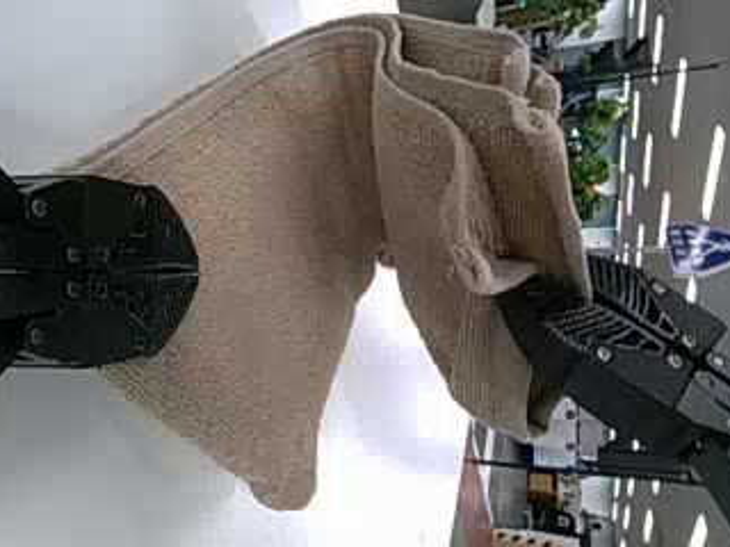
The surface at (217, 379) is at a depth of 8 inches.
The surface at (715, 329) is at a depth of 8 inches.
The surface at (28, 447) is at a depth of 6 inches.
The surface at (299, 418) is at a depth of 10 inches.
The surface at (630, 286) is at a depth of 8 inches.
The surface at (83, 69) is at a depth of 6 inches.
